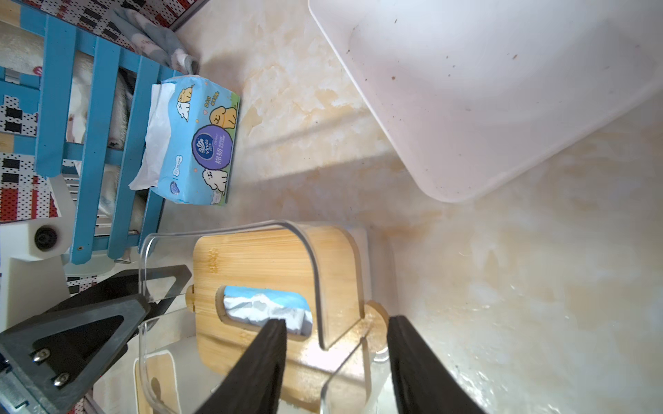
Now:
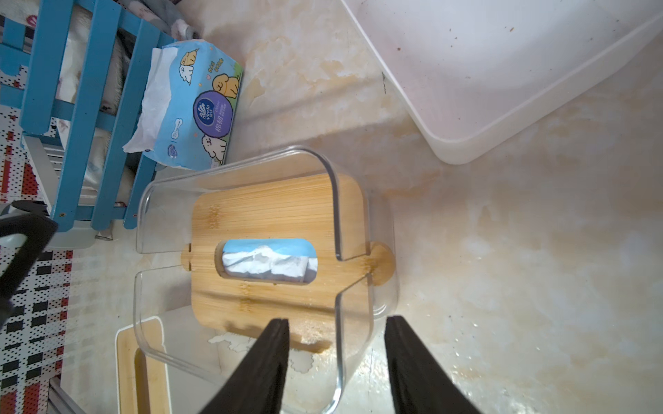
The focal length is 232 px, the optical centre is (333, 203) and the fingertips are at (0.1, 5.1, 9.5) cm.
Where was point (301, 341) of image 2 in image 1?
[300, 398]
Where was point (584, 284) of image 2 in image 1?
[606, 344]
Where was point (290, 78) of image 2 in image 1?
[286, 108]
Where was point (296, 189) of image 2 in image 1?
[288, 241]
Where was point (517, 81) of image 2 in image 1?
[523, 114]
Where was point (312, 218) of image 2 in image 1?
[304, 273]
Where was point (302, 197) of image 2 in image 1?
[294, 250]
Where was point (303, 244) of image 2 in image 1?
[297, 297]
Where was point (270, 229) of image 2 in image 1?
[265, 280]
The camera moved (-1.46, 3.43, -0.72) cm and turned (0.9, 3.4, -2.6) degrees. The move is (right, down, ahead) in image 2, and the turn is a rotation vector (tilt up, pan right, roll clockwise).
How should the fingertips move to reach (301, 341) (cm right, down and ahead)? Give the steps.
Match in image 1: (300, 398)
Lens distortion: small
With the camera's turn undone = (300, 398) rotated by (-0.9, -3.4, 2.6) degrees = (276, 405)
Disparity in y = 405 - 341 = 64 px
Pixels from centre = 405 - 203 = 202 px
Depth = (focal length · move down - pixels from centre · move ahead) / disparity = (232 · 3.43 - 202 · (-0.72)) / 64 = (795.76 - (-145.44)) / 64 = 941.2 / 64 = 14.7 cm
Right of the camera ≈ -2.0 cm
Down from the camera ≈ 8.2 cm
Offset = (right, down, depth) - fingertips = (-2.0, 8.2, 14.7) - (0.1, 5.1, 9.5) = (-2.1, 3.1, 5.2) cm
Between the fingers? no
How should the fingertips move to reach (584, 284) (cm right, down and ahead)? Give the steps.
Match in image 1: (606, 344)
Lens distortion: small
With the camera's turn undone = (606, 344) rotated by (-0.9, -3.4, 2.6) degrees = (571, 351)
Disparity in y = 351 - 284 = 67 px
Pixels from centre = 351 - 203 = 148 px
Depth = (focal length · move down - pixels from centre · move ahead) / disparity = (232 · 3.43 - 148 · (-0.72)) / 67 = (795.76 - (-106.56)) / 67 = 902.32 / 67 = 13.5 cm
Right of the camera ≈ 14.6 cm
Down from the camera ≈ 4.4 cm
Offset = (right, down, depth) - fingertips = (14.6, 4.4, 13.5) - (0.1, 5.1, 9.5) = (14.5, -0.7, 4.0) cm
Between the fingers? no
